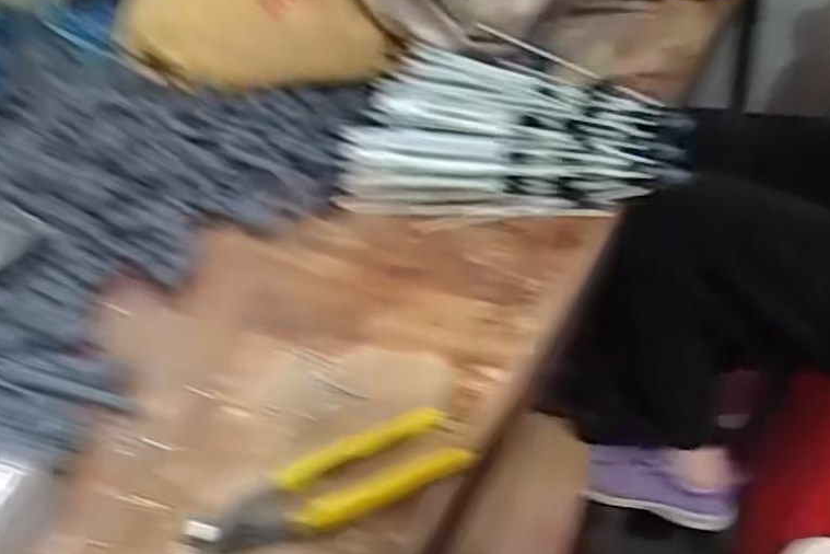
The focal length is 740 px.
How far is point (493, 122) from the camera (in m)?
0.682
